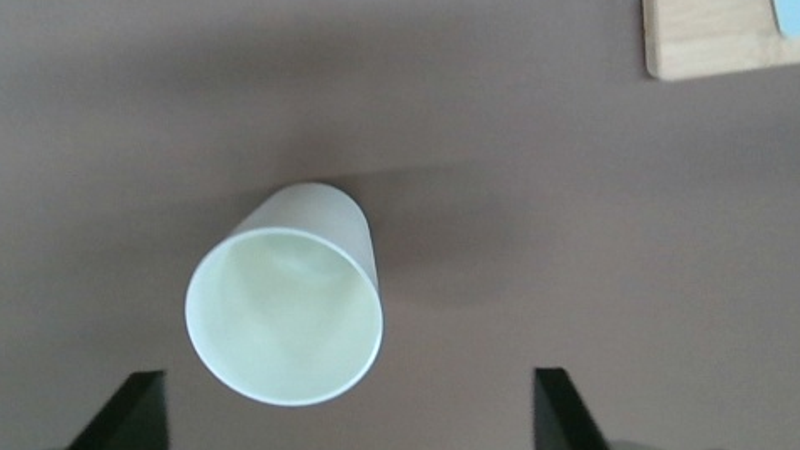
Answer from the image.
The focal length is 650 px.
- forward gripper travel left to the cup: 12.8 cm
- the cup left or right of hand: left
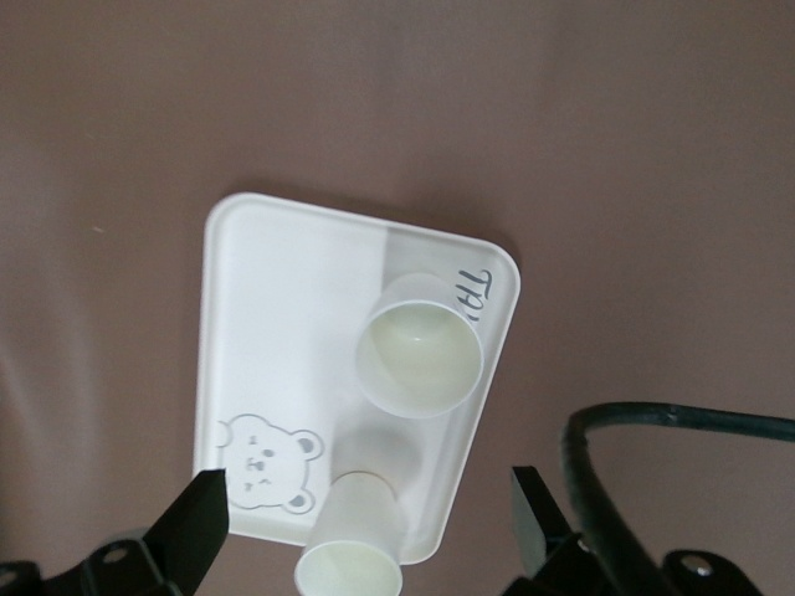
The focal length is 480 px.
- forward gripper travel left to the cup @ (417, 348): 19.5 cm
- the tray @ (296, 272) left or right of hand: left
